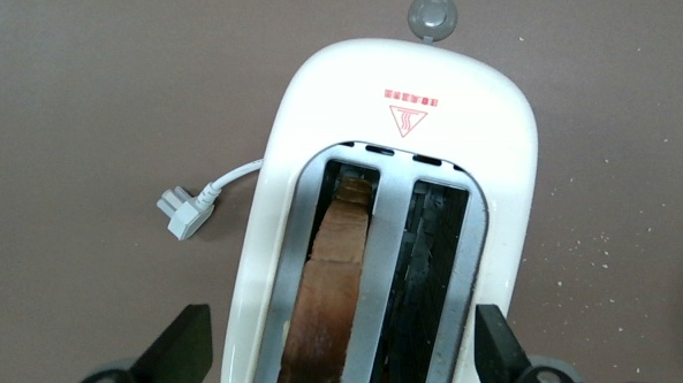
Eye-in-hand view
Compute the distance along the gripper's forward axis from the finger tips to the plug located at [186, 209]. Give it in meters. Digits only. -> 0.180
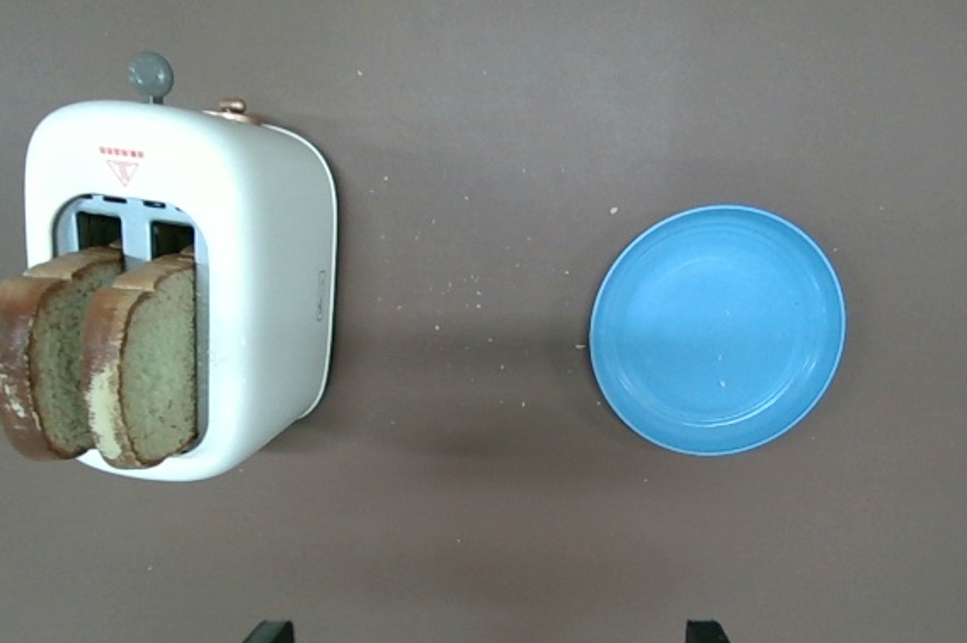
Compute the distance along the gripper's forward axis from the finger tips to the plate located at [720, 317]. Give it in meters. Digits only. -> 0.374
